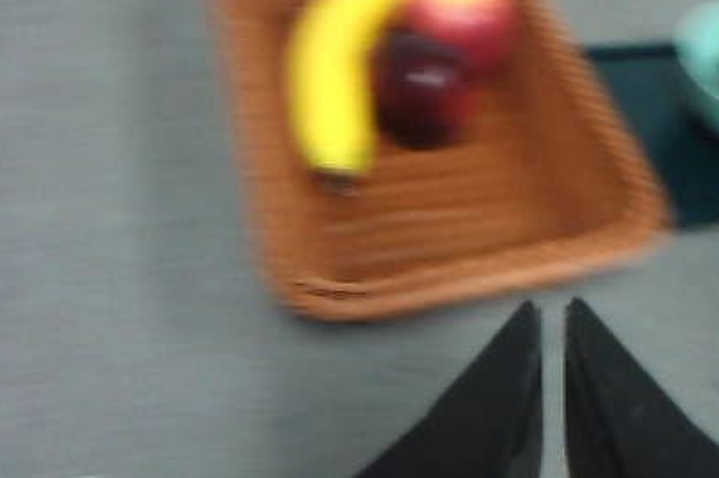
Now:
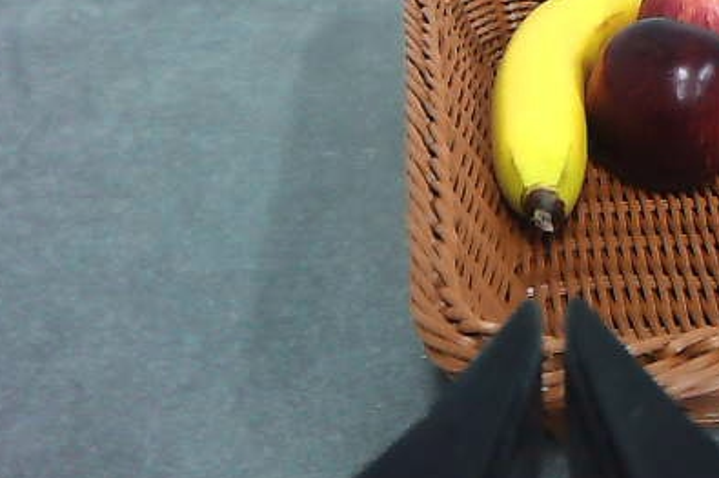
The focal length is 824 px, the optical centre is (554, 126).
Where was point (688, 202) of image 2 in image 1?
[436, 156]
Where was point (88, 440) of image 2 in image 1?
[59, 351]
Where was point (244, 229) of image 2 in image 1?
[123, 193]
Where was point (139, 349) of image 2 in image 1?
[73, 289]
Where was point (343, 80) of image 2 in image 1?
[172, 51]
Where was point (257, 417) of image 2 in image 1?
[167, 324]
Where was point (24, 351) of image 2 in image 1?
out of view
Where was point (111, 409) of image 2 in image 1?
[68, 330]
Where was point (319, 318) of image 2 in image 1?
[193, 256]
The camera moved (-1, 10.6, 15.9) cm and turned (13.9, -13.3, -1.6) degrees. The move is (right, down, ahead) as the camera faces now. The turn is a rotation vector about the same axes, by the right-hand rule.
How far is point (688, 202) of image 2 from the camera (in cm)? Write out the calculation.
In image 1: (436, 156)
Lens distortion: small
Without the rotation = (436, 156) rotated by (-13.9, 13.3, 1.6) degrees = (625, 361)
Disparity in y = 361 - 202 = 159 px
Pixels from centre = 361 - 126 = 235 px
Depth = (focal length × move down - pixels from centre × move ahead) / disparity = (824 × 10.6 - 235 × 15.9) / 159 = (8734.4 - 3736.5) / 159 = 4997.9 / 159 = 31.4 cm
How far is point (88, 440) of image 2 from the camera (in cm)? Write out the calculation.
In image 1: (59, 351)
Lens distortion: small
Without the rotation = (59, 351) rotated by (-13.9, 13.3, 1.6) degrees = (251, 536)
Disparity in x = 251 - 88 = 163 px
Pixels from centre = 251 - 554 = -303 px
Depth = (focal length × move right - pixels from centre × move ahead) / disparity = (824 × (-1) - (-303) × 15.9) / 163 = (-824 - (-4817.7)) / 163 = 3993.7 / 163 = 24.5 cm
